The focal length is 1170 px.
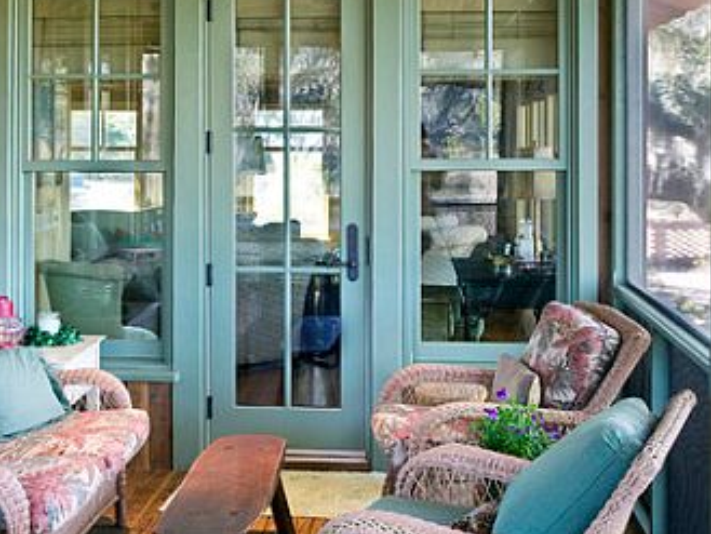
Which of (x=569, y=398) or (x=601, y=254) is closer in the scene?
(x=569, y=398)

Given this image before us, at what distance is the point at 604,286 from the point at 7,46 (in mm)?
2987

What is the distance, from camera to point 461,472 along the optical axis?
3.35 m

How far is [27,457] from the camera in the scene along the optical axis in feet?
12.6

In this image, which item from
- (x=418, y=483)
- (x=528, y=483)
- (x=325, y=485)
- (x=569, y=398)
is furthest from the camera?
(x=325, y=485)

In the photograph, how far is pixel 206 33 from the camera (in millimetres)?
5407

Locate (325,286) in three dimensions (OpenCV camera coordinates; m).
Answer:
(-0.14, 0.09, 5.52)

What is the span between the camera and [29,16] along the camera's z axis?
17.9 feet

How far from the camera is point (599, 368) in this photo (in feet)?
13.6

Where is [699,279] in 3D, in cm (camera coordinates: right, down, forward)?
(114, 4, 392)

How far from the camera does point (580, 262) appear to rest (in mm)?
5316

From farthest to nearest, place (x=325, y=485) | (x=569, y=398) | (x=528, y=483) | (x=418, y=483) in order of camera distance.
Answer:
(x=325, y=485)
(x=569, y=398)
(x=418, y=483)
(x=528, y=483)

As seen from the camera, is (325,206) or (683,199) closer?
(683,199)

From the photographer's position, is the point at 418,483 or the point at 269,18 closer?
the point at 418,483

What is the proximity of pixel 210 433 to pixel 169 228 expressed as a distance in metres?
0.99

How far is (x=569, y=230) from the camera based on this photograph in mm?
5359

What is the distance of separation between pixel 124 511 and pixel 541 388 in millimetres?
1689

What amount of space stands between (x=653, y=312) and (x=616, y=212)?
2.91 ft

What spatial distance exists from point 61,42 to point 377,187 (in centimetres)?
165

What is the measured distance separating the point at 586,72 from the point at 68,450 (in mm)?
2855

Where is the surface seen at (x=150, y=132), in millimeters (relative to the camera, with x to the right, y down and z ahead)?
(-969, -633, 5464)

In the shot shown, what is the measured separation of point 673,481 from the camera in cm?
425

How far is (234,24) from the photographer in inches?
213
